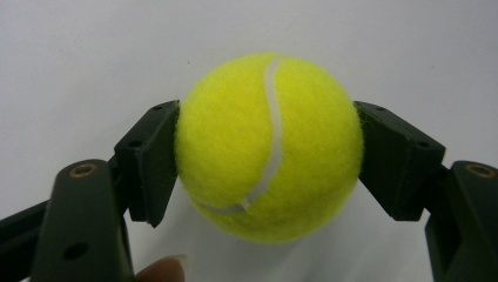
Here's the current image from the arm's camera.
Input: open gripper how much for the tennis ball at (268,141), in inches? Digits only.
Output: 2.7
